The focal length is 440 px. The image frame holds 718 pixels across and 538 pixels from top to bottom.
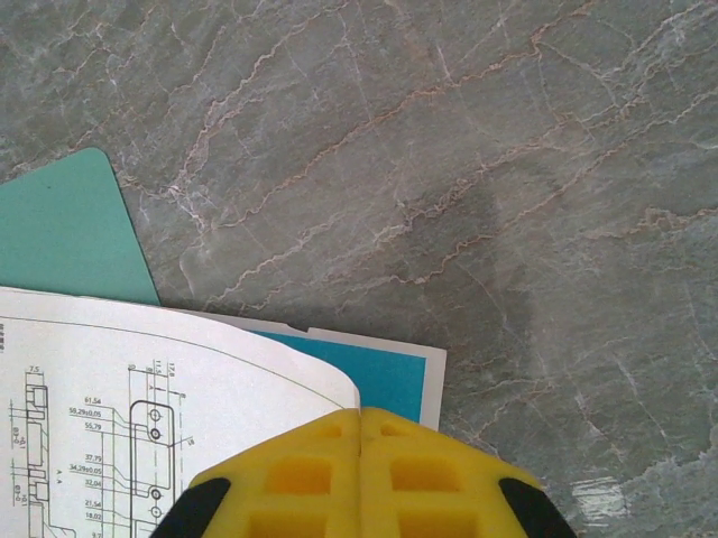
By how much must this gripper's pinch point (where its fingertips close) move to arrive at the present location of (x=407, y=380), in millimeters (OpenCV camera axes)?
(13, 0, 42)

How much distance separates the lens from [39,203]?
0.508 feet

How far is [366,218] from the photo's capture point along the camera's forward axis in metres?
0.13

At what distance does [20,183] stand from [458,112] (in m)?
0.15

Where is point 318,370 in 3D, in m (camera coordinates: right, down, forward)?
(-0.013, 0.031, 0.129)

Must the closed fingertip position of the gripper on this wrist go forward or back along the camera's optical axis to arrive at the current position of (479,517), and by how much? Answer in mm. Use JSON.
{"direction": "back", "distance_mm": 37}

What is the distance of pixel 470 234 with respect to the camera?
129 mm

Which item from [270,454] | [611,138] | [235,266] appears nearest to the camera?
[270,454]

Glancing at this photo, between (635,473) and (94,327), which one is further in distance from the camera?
(94,327)

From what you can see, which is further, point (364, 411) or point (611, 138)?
point (611, 138)

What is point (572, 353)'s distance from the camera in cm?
12.7

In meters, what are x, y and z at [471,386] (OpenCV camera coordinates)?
(0.033, 0.037, 0.133)

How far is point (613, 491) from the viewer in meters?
0.13

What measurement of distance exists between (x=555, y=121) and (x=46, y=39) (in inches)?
6.66

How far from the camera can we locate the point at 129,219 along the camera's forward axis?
149 millimetres

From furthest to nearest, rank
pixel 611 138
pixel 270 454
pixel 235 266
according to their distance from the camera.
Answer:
pixel 235 266, pixel 611 138, pixel 270 454

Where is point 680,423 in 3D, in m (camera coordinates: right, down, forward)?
(0.090, 0.045, 0.123)

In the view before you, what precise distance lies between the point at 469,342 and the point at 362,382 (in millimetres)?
35

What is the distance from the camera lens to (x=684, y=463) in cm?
12.4

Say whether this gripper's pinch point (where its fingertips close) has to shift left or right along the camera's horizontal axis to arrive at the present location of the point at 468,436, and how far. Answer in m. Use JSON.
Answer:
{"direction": "right", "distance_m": 0.032}

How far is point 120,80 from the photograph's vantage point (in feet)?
0.48

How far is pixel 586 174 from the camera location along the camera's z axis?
122mm

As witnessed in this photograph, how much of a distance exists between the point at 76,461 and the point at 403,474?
0.470ft

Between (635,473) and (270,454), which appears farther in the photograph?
(635,473)

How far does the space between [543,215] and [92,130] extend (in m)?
0.15

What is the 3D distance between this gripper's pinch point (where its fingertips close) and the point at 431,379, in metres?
0.05
